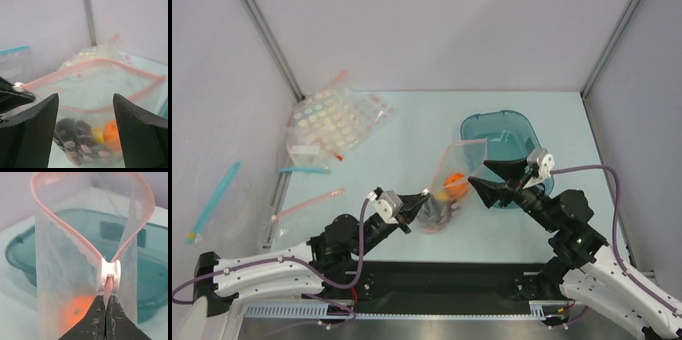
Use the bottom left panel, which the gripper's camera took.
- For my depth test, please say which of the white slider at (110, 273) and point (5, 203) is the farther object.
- point (5, 203)
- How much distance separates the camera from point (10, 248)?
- 572 millimeters
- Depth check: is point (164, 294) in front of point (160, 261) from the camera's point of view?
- yes
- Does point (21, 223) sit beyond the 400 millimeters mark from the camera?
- yes
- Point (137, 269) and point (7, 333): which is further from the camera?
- point (137, 269)
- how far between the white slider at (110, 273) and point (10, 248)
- 501 millimeters
